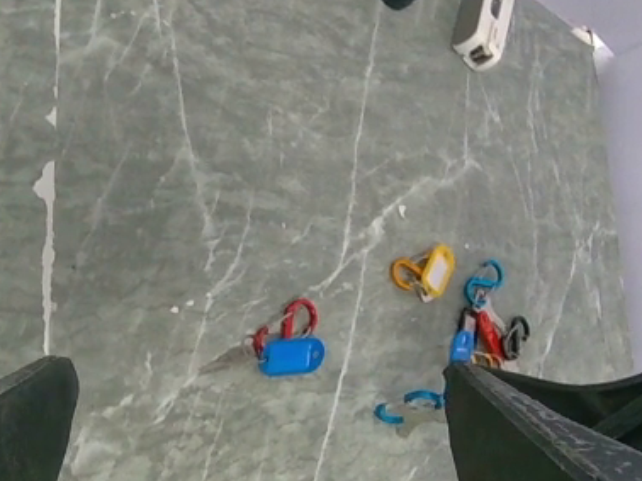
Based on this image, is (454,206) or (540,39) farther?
(540,39)

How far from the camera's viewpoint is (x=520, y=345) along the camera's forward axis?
1.813ft

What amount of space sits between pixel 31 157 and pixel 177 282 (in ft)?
0.32

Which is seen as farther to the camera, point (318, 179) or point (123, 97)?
point (318, 179)

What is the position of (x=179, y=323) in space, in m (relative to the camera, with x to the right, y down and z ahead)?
(-0.077, 0.046, 0.357)

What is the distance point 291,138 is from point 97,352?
0.20 m

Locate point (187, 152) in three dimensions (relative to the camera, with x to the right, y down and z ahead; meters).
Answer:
(-0.077, -0.051, 0.387)

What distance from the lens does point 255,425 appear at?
1.223 ft

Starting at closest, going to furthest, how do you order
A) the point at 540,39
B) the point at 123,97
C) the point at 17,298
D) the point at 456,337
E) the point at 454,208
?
the point at 17,298 → the point at 123,97 → the point at 456,337 → the point at 454,208 → the point at 540,39

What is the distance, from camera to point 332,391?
0.42m

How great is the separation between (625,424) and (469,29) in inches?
14.99

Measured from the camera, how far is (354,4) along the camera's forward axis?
519 mm

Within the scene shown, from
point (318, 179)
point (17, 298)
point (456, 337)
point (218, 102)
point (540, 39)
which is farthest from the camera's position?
point (540, 39)

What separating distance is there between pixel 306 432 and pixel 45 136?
22.2 cm

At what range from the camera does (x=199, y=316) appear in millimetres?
366

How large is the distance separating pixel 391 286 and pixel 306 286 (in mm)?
79

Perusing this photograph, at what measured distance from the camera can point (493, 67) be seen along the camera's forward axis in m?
0.63

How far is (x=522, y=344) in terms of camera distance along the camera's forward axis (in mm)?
557

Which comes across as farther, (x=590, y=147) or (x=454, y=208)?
(x=590, y=147)

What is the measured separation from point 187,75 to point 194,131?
0.115 ft

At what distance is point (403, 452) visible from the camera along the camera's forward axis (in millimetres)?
444

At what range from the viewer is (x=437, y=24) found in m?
0.59

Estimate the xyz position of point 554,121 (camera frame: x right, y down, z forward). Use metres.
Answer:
(0.233, -0.118, 0.689)
